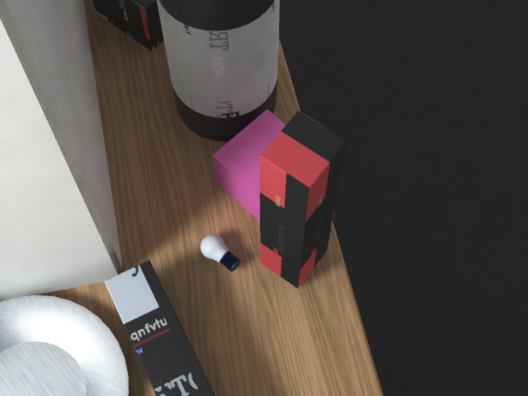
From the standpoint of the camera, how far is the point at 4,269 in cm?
59.5

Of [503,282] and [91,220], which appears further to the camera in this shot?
[503,282]

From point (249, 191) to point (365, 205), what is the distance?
0.75m

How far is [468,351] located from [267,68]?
2.536 feet

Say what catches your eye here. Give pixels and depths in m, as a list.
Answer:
- box (299, 196): 0.509 m

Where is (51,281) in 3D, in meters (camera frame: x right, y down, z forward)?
(-0.161, 0.063, 0.633)

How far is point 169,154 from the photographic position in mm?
703

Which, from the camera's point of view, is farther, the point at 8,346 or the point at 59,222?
the point at 8,346

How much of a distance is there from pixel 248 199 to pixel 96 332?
155mm

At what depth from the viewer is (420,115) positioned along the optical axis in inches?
56.88

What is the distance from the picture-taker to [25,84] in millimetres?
404

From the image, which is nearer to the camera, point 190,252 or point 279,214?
point 279,214

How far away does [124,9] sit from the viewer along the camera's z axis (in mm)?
716

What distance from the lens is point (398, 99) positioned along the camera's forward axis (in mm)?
1458

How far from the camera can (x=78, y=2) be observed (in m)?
0.71

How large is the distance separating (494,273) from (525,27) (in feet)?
1.60

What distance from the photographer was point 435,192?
1.38 m

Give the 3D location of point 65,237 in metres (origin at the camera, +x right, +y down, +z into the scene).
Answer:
(-0.134, 0.027, 0.568)
